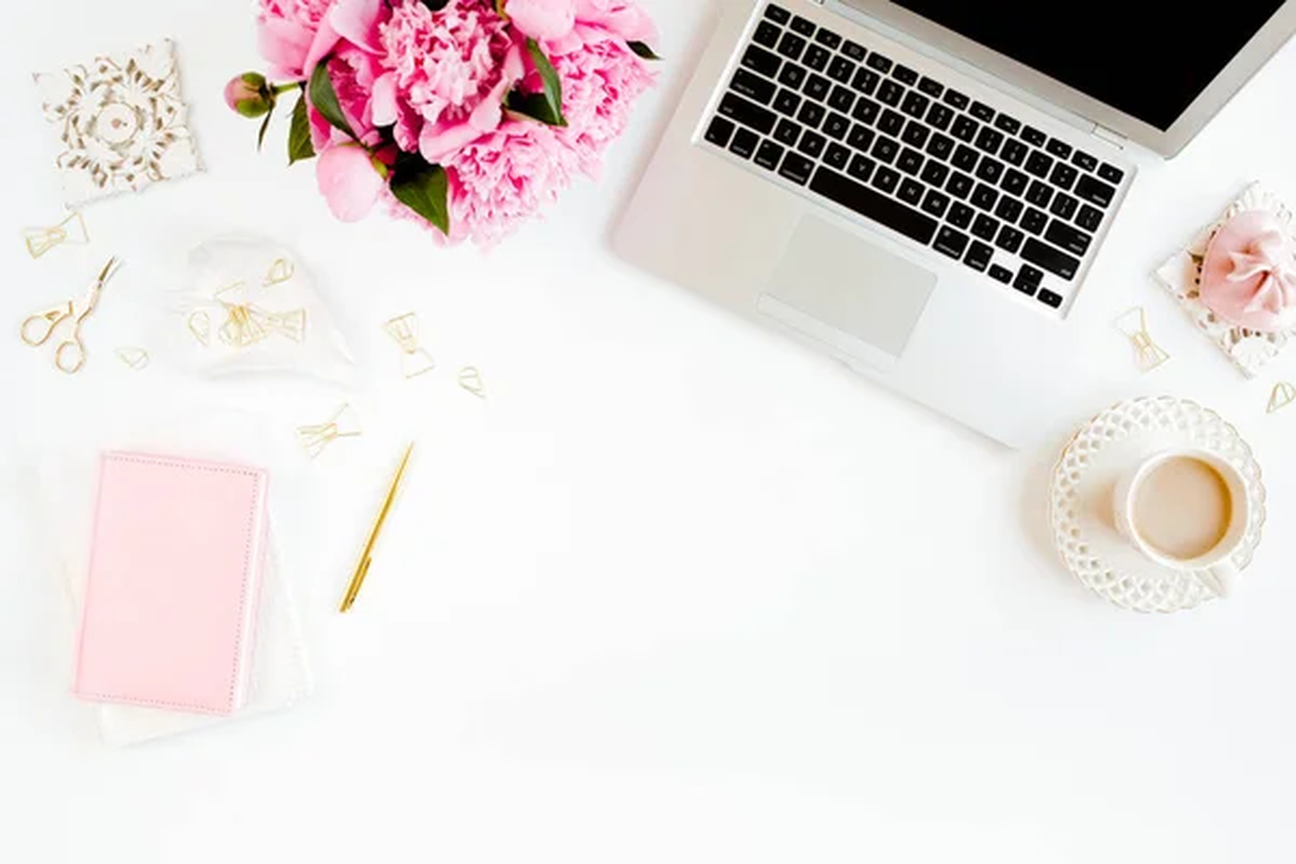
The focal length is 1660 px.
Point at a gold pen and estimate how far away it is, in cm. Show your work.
Location: (374, 534)
Opposite edges: (344, 614), (411, 443)
Apparent size = sqrt((411 - 344)^2 + (614 - 443)^2) = 184 px
Physical size: about 12.9 cm
Depth = focal length * physical size / apparent size = 1660 * 12.9 / 184 = 116.4 cm
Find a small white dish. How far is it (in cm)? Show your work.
Location: (1102, 478)
Opposite edges: (1100, 595), (1184, 400)
Apparent size = sqrt((1184 - 1100)^2 + (595 - 400)^2) = 212 px
Physical size: about 14.6 cm
Depth = focal length * physical size / apparent size = 1660 * 14.6 / 212 = 114.3 cm
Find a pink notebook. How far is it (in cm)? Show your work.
Location: (171, 584)
Opposite edges: (156, 707), (189, 461)
Apparent size = sqrt((189 - 156)^2 + (707 - 461)^2) = 248 px
Physical size: about 17.0 cm
Depth = focal length * physical size / apparent size = 1660 * 17.0 / 248 = 113.8 cm
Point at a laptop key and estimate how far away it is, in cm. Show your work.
Location: (873, 206)
Opposite edges: (815, 178), (934, 234)
Apparent size = sqrt((934 - 815)^2 + (234 - 178)^2) = 132 px
Physical size: about 8.9 cm
Depth = focal length * physical size / apparent size = 1660 * 8.9 / 132 = 111.9 cm
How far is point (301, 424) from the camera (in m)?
1.167
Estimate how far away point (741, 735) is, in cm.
118.0
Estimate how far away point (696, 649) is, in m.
1.177
